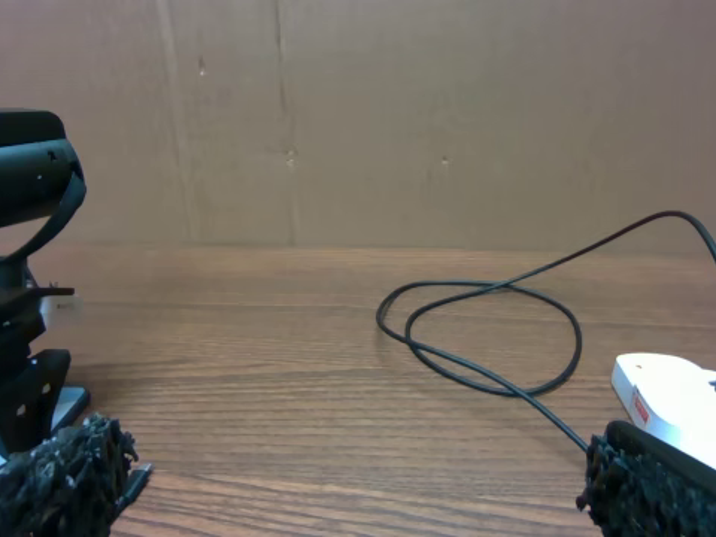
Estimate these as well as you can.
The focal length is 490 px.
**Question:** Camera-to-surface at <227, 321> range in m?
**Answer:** Around 0.488m

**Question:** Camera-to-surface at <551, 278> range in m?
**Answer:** Around 0.548m

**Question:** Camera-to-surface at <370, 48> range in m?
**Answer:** Around 0.542m

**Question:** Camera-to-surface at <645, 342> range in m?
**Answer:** Around 0.428m

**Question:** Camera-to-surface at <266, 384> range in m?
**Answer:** Around 0.399m

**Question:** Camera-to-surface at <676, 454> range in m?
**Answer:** Around 0.076m

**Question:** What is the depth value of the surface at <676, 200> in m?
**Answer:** Around 0.570m

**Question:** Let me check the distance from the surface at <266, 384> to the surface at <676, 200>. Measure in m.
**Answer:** Around 0.519m

